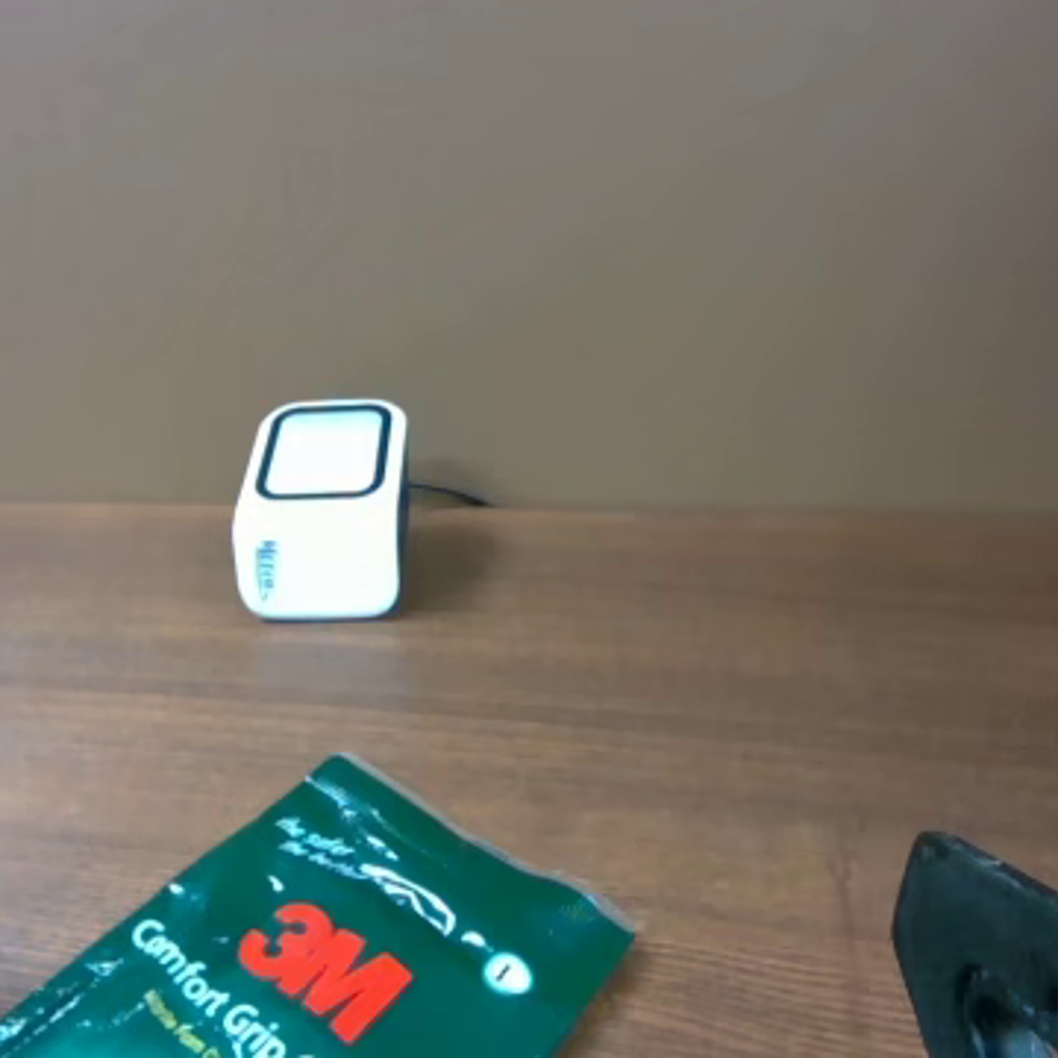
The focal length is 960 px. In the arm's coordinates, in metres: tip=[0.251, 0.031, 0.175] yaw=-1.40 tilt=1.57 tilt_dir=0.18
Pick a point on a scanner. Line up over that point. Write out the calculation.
Scanner: pixel (315, 551)
Spot straight below the gripper: below the picture
Offset right in the picture ≈ -0.077 m
Offset up in the picture ≈ 0.381 m
Picture right, in the arm's axes = (cos(yaw), sin(yaw)) = (cos(-1.40), sin(-1.40)) = (0.170, -0.985)
Picture up, in the arm's axes = (-sin(yaw), cos(yaw)) = (0.985, 0.170)
Move = offset right * picture right + offset up * picture up = -0.077 * (0.170, -0.985) + 0.381 * (0.985, 0.170) = (0.362, 0.141) m
New position = tip + move = (0.251, 0.031) + (0.362, 0.141) = (0.613, 0.172) m
Distance to move = sqrt(0.362^2 + 0.141^2) = 0.388 m
Lined up before moving (within 0.02 m)? 0.388 >= 0.02, so no
